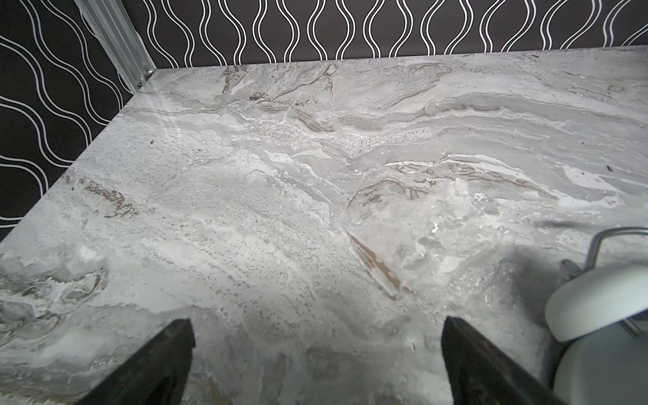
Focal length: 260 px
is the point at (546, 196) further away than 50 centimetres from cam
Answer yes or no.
no
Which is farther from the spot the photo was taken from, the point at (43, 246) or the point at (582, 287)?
Farther: the point at (43, 246)
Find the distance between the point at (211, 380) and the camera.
I'd estimate 14.6 centimetres.
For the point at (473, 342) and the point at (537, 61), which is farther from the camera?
I think the point at (537, 61).
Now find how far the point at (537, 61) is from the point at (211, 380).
My estimate is 46.8 centimetres.
